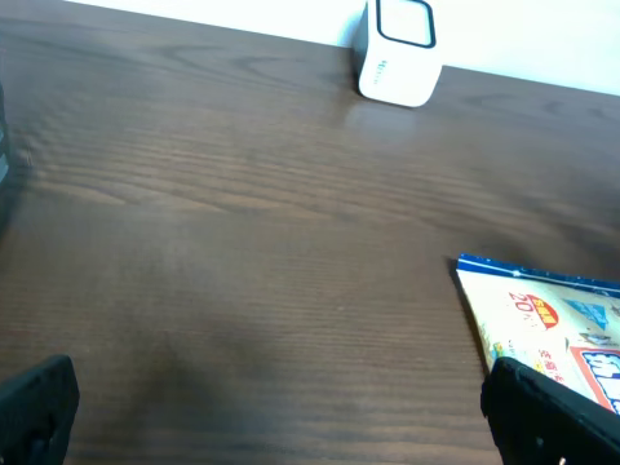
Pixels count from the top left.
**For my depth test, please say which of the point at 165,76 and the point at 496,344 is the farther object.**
The point at 165,76.

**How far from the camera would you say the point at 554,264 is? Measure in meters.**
0.379 m.

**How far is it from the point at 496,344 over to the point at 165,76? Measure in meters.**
0.382 m.

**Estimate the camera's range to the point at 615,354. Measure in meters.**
0.286 m.

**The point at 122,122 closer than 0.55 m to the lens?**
Yep.

